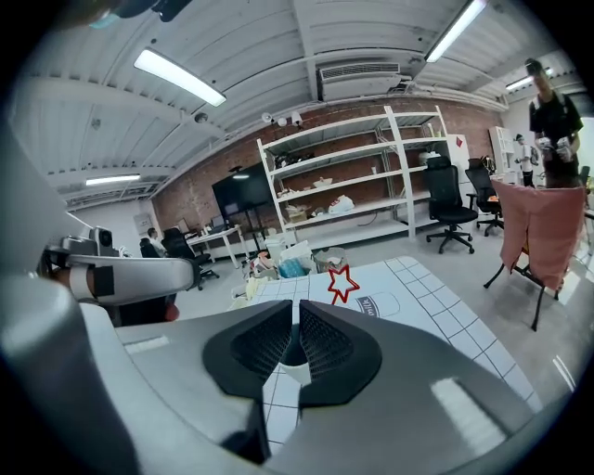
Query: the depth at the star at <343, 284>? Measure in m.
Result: about 0.46 meters
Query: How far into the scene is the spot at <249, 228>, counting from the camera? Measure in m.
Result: about 2.92 meters
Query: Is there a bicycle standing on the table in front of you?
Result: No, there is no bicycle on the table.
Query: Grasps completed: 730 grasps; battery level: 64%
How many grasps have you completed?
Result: I have completed 730 grasps.
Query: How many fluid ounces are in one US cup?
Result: There are 8 US fluid ounces in one US cup.
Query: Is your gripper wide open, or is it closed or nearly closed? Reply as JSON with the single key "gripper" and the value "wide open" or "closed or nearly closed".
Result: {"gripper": "closed or nearly closed"}
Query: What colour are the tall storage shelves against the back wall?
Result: White
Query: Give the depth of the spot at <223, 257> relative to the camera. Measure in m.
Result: about 3.40 meters
